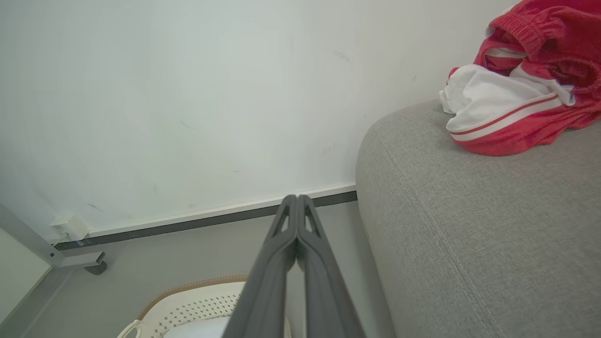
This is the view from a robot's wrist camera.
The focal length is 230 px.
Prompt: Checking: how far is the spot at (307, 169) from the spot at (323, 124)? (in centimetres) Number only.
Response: 14.9

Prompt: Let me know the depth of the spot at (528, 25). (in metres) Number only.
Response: 0.202

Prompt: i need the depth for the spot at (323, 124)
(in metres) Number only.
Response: 0.603

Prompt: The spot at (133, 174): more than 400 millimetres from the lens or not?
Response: yes

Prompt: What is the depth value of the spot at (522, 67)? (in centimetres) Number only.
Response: 22.9

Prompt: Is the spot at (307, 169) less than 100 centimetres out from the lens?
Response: yes

